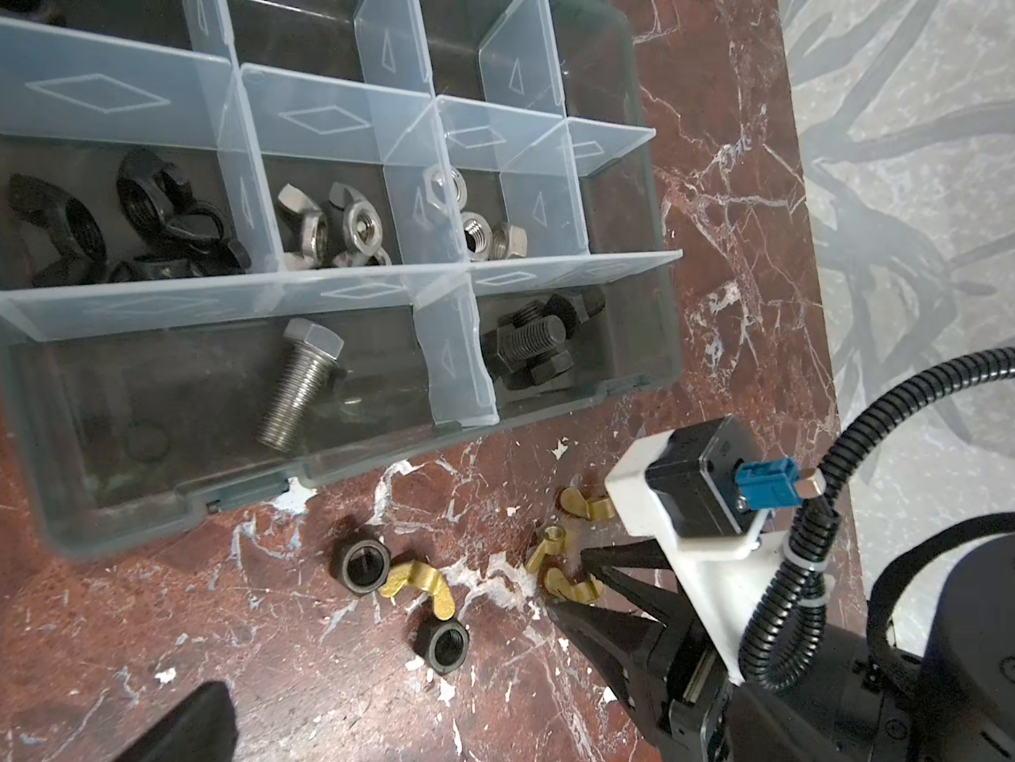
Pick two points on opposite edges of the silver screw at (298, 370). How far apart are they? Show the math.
Real size: about 4.9 cm
Opposite edges: (265, 443), (319, 325)
Apparent size = sqrt((319 - 265)^2 + (443 - 325)^2) = 130 px
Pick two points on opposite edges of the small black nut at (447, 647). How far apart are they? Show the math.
Real size: about 2.8 cm
Opposite edges: (423, 623), (462, 662)
Apparent size = sqrt((462 - 423)^2 + (662 - 623)^2) = 55 px
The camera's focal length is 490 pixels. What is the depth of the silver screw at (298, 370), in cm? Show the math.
Distance = focal length * real size / apparent size = 490 * 4.9 / 130 = 18.5 cm
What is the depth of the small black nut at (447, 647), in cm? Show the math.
Distance = focal length * real size / apparent size = 490 * 2.8 / 55 = 24.9 cm
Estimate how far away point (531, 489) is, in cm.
29.0
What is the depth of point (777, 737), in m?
0.079
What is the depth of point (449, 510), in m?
0.258
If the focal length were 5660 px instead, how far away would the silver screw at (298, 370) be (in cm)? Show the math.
Distance = focal length * real size / apparent size = 5660 * 4.9 / 130 = 213.3 cm
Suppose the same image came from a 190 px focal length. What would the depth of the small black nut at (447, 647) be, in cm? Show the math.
Distance = focal length * real size / apparent size = 190 * 2.8 / 55 = 9.7 cm
